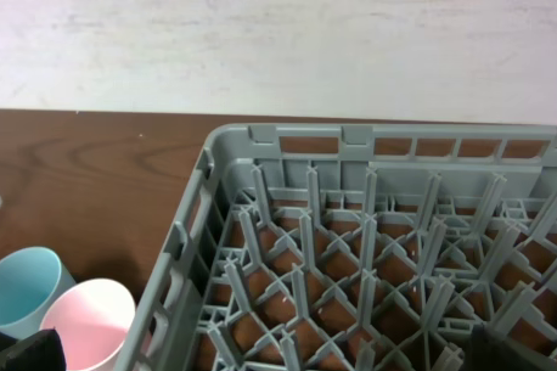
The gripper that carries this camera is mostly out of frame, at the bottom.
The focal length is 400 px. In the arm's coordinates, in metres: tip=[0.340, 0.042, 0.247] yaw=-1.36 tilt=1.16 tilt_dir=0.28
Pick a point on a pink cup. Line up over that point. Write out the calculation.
Pink cup: at (89, 315)
Where the gripper would land: below the picture
Gap right in the picture ≈ -0.175 m
Gap up in the picture ≈ 0.117 m
Picture right, in the arm's axes = (cos(yaw), sin(yaw)) = (cos(-1.36), sin(-1.36)) = (0.209, -0.978)
Picture up, in the arm's axes = (-sin(yaw), cos(yaw)) = (0.978, 0.209)
Move = gap right × picture right + gap up × picture up = -0.175 × (0.209, -0.978) + 0.117 × (0.978, 0.209) = (0.078, 0.196) m
New position = tip + move = (0.340, 0.042) + (0.078, 0.196) = (0.418, 0.238) m
Distance to move = √(0.078² + 0.196²) = 0.211 m
Already lined up (within 0.02 m)? 0.211 ≥ 0.02, so no
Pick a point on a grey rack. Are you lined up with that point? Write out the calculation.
Grey rack: at (348, 232)
Where the gripper would land: below the picture
Gap right in the picture ≈ 0.049 m
Gap up in the picture ≈ 0.215 m
Picture right, in the arm's axes = (cos(yaw), sin(yaw)) = (cos(-1.36), sin(-1.36)) = (0.209, -0.978)
Picture up, in the arm's axes = (-sin(yaw), cos(yaw)) = (0.978, 0.209)
Move = gap right × picture right + gap up × picture up = 0.049 × (0.209, -0.978) + 0.215 × (0.978, 0.209) = (0.221, -0.003) m
New position = tip + move = (0.340, 0.042) + (0.221, -0.003) = (0.561, 0.039) m
Distance to move = √(0.221² + (-0.003)²) = 0.221 m
Lined up (within 0.02 m)? 0.221 ≥ 0.02, so no
